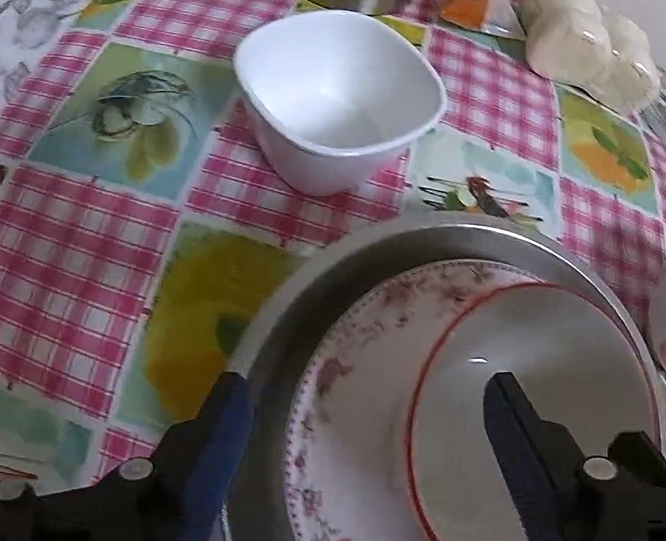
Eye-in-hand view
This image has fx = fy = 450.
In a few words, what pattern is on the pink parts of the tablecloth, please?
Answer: Pink and white checks
From the camera's point of view, which is nearer: the white square bowl at pixel [339, 98] or the steel pan at pixel [291, 289]? Reply in plain English.
Answer: The steel pan is closer to the camera.
Let me know whether pixel [637, 400] is farther from the camera than 10 inches.
Answer: No
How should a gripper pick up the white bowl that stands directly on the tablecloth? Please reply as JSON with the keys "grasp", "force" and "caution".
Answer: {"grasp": "pinch one side wall at the rim, with one finger inside and one outside", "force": "gentle but firm", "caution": "keep it level and avoid knocking it against the metal pan"}
Estimate how far pixel [88, 433] lies from pixel [228, 426] in the physical scene. Reply in plain English.
Answer: Best guess: 5.9 inches.
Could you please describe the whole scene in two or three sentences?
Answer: A table covered with a patterned cloth holds a round metal pan with dishes stacked inside it and a white bowl standing beside it. Dark gripper fingers reach in from the bottom of the view. A pale, rounded item and part of an orange packet can be seen near the top edge.
